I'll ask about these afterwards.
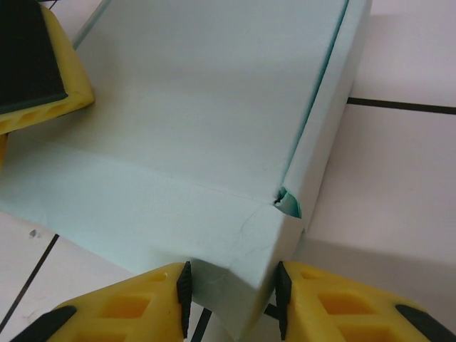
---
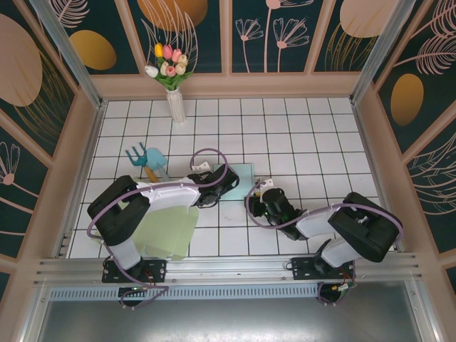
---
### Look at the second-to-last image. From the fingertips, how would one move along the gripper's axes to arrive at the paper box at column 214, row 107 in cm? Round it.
left: 1, then up: 5, then forward: 4

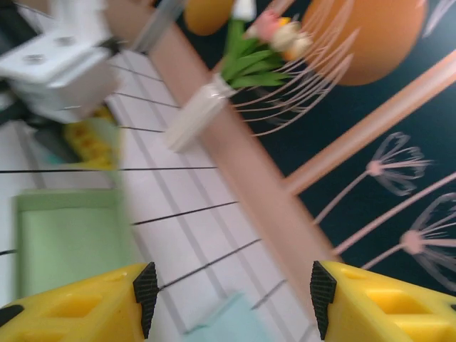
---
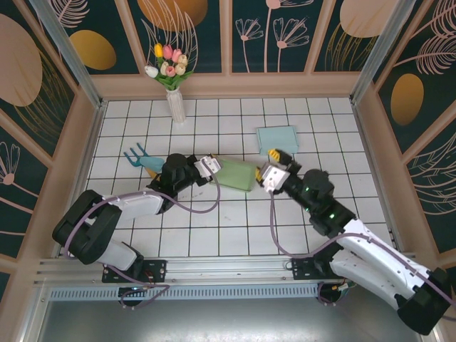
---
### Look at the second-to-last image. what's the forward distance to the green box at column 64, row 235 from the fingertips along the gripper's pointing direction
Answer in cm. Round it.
19

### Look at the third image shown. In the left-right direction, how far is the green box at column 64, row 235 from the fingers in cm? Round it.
left: 20

